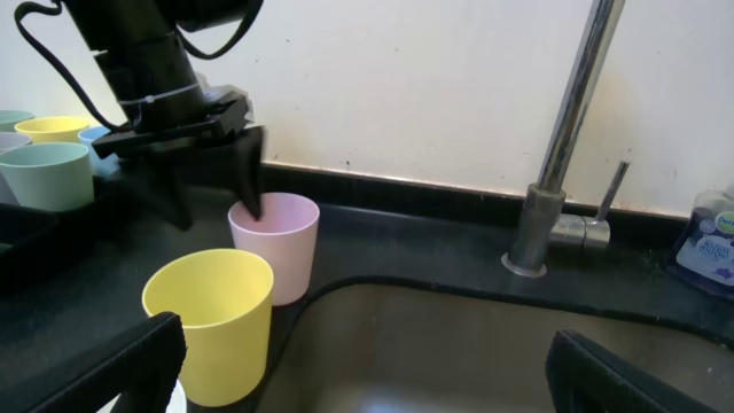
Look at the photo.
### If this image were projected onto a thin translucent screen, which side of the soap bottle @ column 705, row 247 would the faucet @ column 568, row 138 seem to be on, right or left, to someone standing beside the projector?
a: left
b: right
a

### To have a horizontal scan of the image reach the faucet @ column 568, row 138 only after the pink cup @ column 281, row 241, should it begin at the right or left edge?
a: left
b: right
a

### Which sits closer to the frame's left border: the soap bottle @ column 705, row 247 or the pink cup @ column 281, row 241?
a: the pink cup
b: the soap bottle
a

